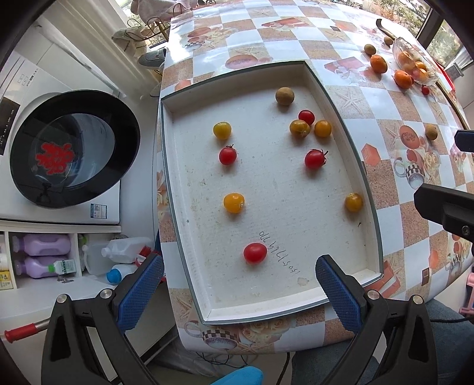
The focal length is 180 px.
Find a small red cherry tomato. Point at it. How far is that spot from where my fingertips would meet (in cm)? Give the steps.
Where the fingertips would meet: at (238, 250), depth: about 13.1 cm
Small red cherry tomato: at (255, 252), depth: about 18.0 cm
Ahead = object depth - fingertip depth = 18.0 - 13.1 = 4.9 cm
Right of the fingertips: about 1.7 cm
Down from the fingertips: about 1.6 cm
Distance = sqrt(ahead^2 + right^2 + down^2) = sqrt(4.9^2 + 1.7^2 + 1.6^2) = 5.4 cm
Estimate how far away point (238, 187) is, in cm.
20.8
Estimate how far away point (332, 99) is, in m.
0.206
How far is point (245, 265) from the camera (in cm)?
19.7
